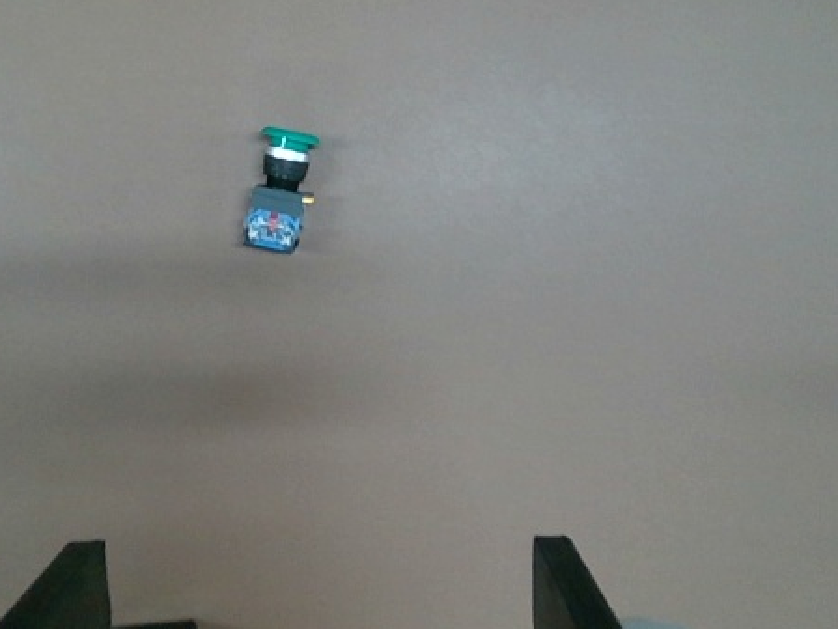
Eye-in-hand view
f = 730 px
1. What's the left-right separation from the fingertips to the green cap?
0.035 m to the left.
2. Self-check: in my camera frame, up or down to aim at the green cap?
Up.
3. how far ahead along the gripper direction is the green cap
0.311 m.
